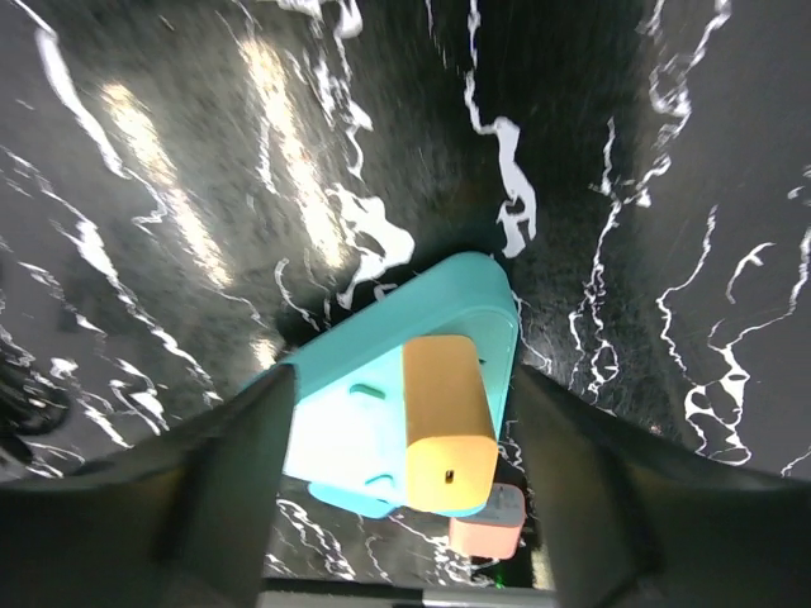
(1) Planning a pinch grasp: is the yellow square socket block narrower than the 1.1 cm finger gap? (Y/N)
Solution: N
